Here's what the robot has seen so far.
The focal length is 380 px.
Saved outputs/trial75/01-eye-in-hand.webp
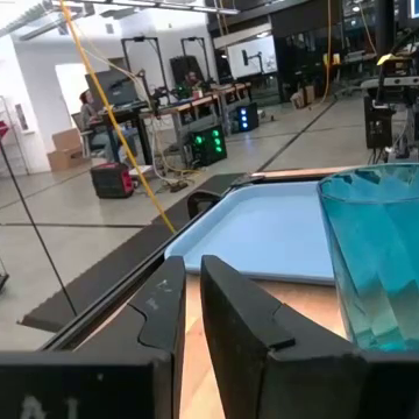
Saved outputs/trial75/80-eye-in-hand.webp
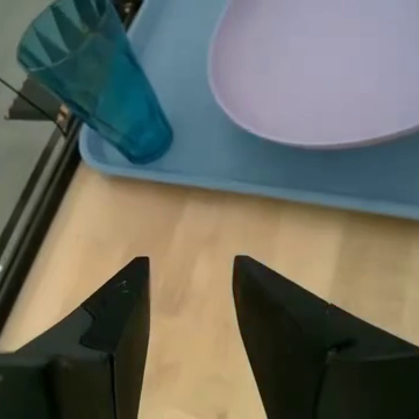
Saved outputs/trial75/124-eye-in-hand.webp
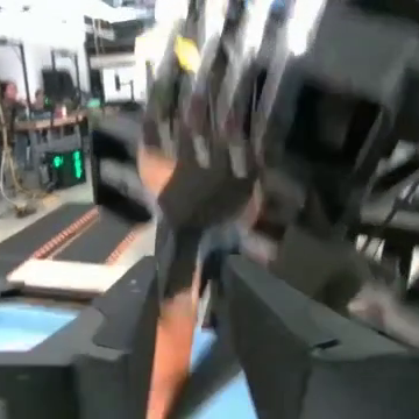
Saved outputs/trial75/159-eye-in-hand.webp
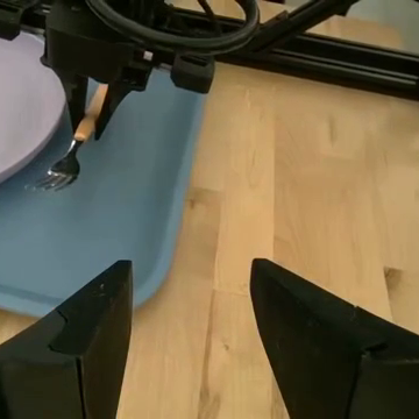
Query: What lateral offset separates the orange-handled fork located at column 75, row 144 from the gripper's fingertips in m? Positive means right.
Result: -0.083
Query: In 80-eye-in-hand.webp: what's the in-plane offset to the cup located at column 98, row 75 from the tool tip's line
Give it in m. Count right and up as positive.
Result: -0.059, +0.056
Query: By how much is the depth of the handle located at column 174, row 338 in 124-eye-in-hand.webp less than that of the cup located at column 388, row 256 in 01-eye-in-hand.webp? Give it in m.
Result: 0.111
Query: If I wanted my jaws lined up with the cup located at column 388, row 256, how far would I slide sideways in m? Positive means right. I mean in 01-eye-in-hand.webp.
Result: +0.126
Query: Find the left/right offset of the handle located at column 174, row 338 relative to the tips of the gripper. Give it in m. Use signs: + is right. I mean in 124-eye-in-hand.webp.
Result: -0.005
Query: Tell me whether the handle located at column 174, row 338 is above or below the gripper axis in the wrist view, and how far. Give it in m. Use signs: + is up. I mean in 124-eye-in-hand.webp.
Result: -0.017
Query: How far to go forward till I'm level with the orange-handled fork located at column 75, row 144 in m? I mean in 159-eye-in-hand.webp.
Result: 0.230
